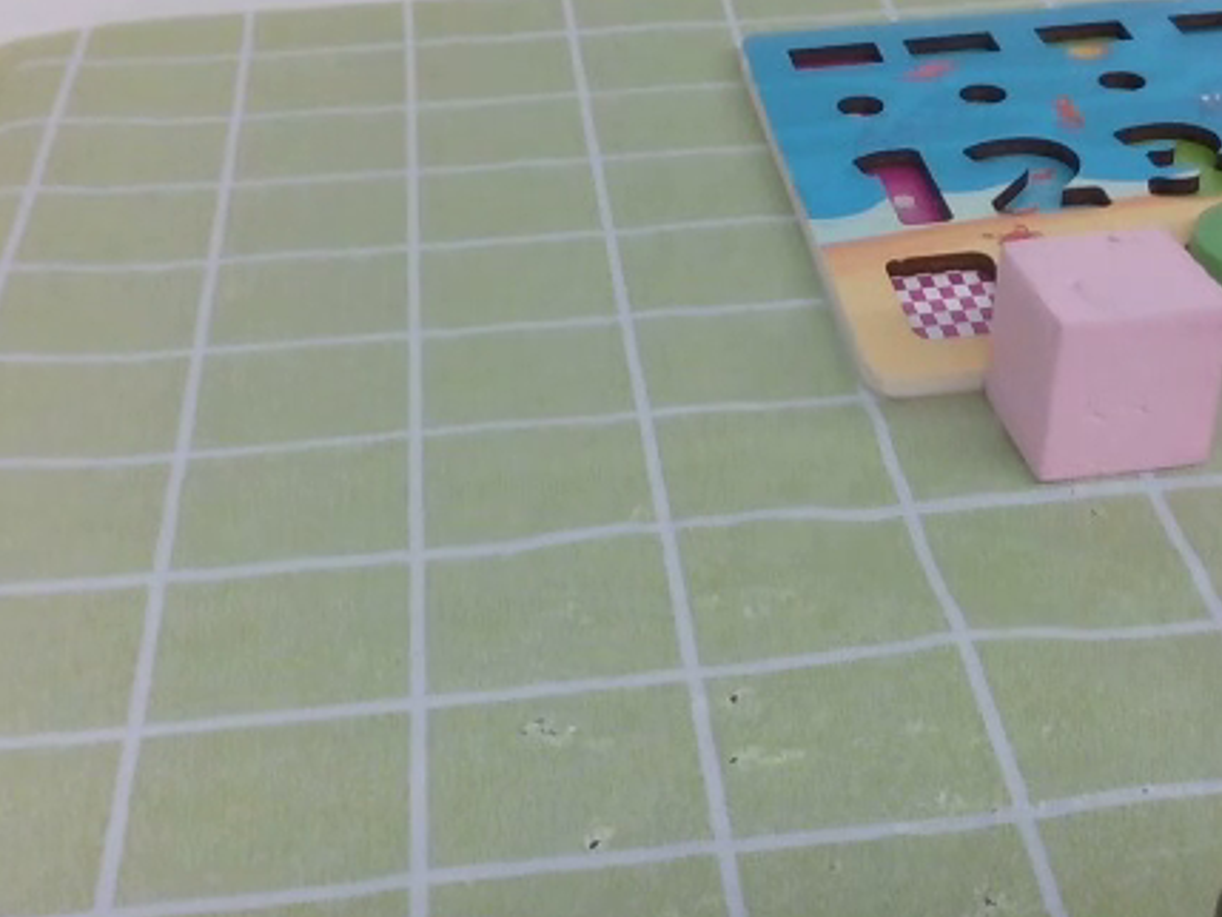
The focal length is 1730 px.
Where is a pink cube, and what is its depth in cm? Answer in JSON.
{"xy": [1109, 320], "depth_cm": 32.5}
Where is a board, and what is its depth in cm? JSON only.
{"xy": [938, 138], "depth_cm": 45.6}
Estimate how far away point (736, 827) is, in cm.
27.7
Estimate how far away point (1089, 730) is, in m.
0.293
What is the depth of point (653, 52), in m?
0.511
